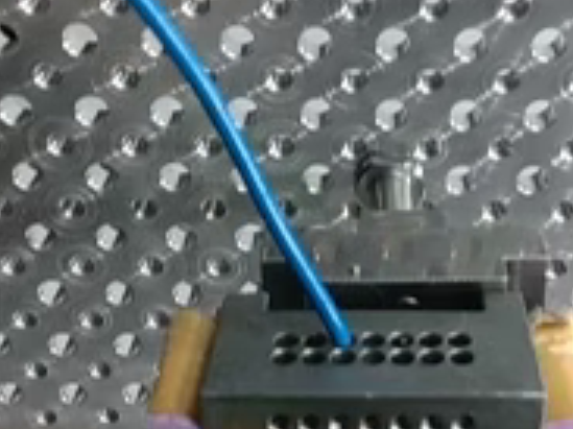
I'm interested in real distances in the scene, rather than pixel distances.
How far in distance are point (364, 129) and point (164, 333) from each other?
3.66 inches

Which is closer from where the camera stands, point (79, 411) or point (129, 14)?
point (129, 14)

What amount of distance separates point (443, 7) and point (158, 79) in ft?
0.25

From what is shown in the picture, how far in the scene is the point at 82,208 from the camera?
0.894 ft

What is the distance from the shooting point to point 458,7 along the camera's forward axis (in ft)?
0.76

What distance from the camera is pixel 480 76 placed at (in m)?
0.24

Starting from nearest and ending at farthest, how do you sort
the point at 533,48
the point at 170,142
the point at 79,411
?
the point at 533,48
the point at 170,142
the point at 79,411

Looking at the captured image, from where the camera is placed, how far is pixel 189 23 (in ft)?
0.79

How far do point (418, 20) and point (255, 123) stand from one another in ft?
0.17

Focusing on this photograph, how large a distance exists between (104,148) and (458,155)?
0.10m

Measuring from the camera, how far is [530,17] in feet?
0.76

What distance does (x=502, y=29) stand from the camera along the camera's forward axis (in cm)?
23.5

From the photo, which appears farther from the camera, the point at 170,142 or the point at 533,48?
the point at 170,142

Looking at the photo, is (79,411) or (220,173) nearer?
(220,173)

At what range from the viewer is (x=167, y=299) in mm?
287

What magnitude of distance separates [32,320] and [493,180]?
146 millimetres

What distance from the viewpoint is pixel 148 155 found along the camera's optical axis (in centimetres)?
26.0

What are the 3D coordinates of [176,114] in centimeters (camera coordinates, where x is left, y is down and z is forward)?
(2.9, -2.7, 25.6)

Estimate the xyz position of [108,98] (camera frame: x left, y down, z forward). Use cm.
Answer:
(4.7, -3.1, 25.3)

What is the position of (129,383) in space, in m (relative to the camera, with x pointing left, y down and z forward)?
(0.049, 0.054, 0.305)

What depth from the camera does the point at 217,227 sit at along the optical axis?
0.893 feet

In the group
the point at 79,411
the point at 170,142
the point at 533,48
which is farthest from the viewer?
the point at 79,411
